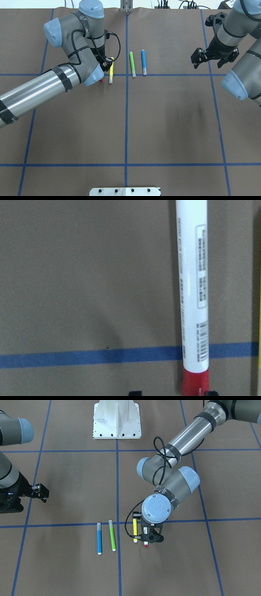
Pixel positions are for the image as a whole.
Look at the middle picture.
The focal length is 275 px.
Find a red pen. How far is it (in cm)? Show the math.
Pixel: (191, 282)
Edges: (179, 282), (207, 281)
Apparent size = √((207 - 179)² + (282 - 281)²) = 28 px
Real size ≈ 1.5 cm
Distance from the camera = focal length · real size / apparent size = 275 · 1.5 / 28 = 14.7 cm
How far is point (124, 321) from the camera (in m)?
0.17
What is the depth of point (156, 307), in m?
0.17
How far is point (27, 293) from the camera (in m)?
0.17
